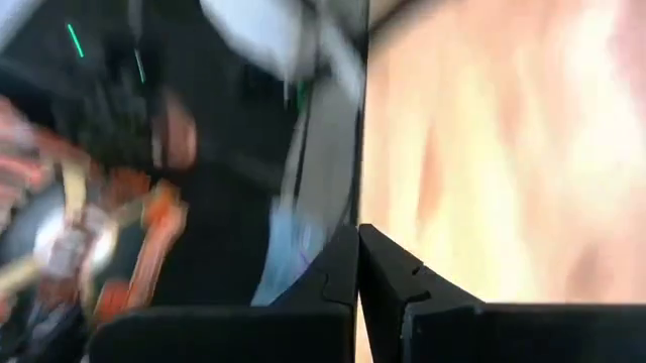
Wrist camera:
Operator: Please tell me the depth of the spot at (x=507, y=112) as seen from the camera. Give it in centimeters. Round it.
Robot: approximately 34 cm
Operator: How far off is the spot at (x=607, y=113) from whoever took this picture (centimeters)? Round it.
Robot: approximately 27 cm
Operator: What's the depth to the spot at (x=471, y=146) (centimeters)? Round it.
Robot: approximately 36 cm
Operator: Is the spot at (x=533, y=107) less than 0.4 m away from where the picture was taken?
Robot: yes
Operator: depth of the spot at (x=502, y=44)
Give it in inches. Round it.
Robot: approximately 15 in
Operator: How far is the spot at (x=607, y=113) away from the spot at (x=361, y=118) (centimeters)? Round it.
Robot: approximately 34 cm
